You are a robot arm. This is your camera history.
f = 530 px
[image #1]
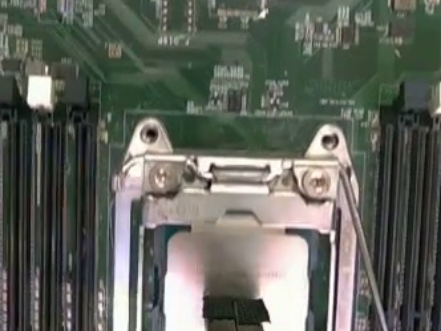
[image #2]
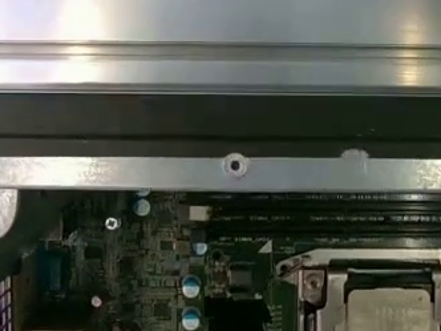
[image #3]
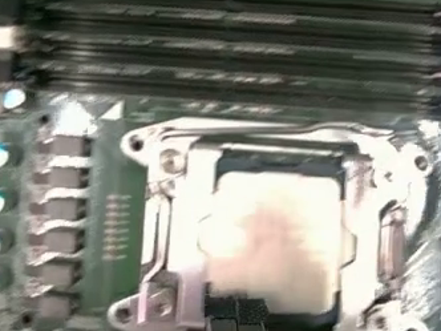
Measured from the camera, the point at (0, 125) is 6.9 inches away.
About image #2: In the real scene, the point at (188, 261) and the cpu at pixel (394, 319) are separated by 3.9 inches, point to point.
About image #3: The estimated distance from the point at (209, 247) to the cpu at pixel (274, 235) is 0.8 inches.
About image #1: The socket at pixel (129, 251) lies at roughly 6.6 inches from the camera.
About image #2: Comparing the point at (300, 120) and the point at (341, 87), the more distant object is the point at (341, 87).
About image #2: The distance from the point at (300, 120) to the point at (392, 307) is 7.1 inches.
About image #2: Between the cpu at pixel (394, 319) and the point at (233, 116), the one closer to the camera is the point at (233, 116).
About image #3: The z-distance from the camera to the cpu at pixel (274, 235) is 6.7 inches.
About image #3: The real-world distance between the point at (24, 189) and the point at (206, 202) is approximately 2.4 inches.
